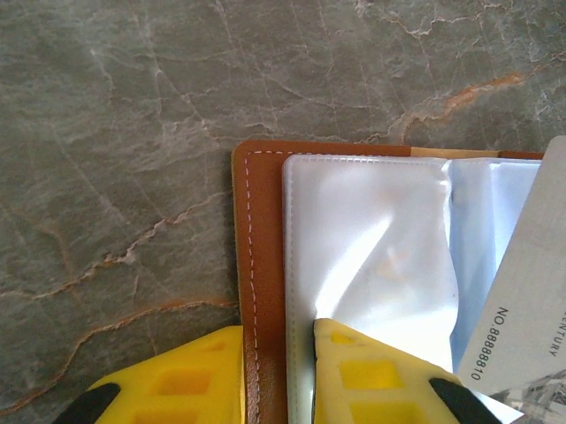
Q1. What is the distance between the camera and the brown card holder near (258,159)? Answer in centimetres.
A1. 9.3

Q2. Is the gripper pointing at the brown card holder tightly enough, meaning within 2.3 cm? Yes or no?
A2. No.

